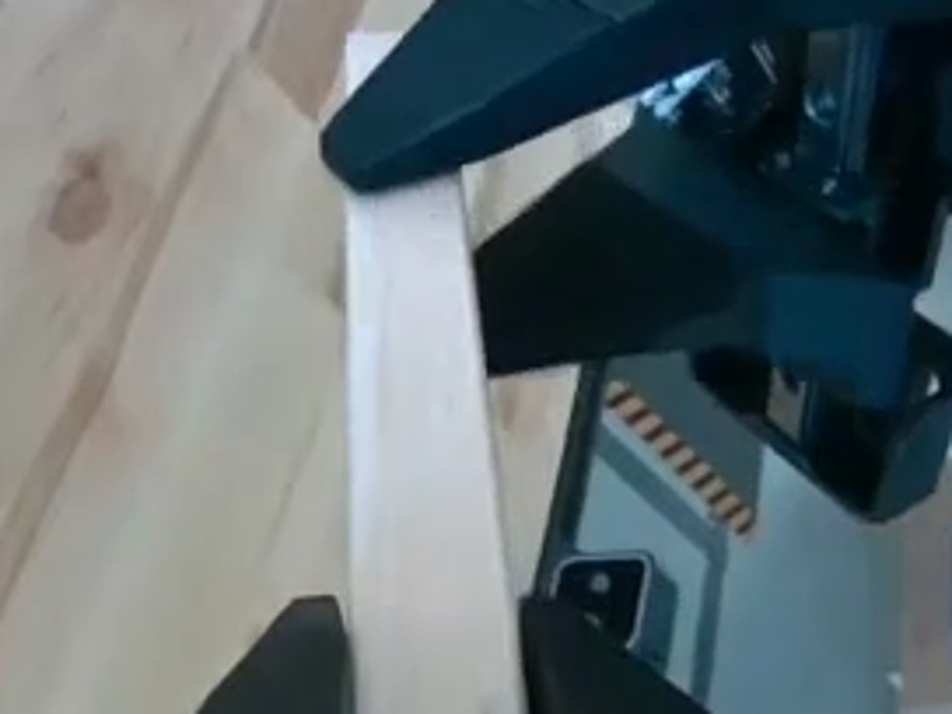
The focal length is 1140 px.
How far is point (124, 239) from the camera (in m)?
0.370
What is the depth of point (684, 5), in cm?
13.4
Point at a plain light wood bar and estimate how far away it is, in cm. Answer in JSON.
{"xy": [404, 421], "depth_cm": 11.4}
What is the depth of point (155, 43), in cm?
39.5
